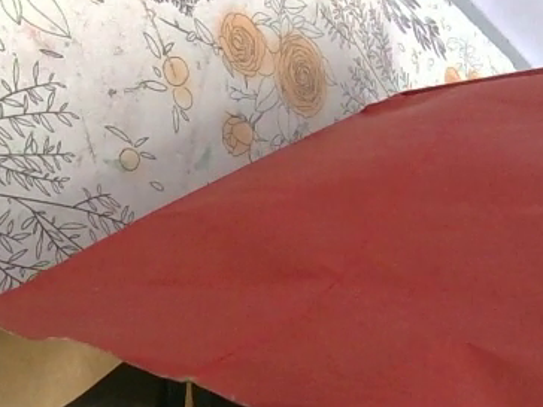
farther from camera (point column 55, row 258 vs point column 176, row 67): Point column 176, row 67
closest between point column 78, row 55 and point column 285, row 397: Point column 285, row 397
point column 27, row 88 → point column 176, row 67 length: 6.4 centimetres
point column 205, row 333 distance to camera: 11.4 centimetres
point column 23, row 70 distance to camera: 17.0 centimetres
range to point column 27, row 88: 17.1 centimetres
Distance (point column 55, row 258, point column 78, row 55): 6.7 centimetres
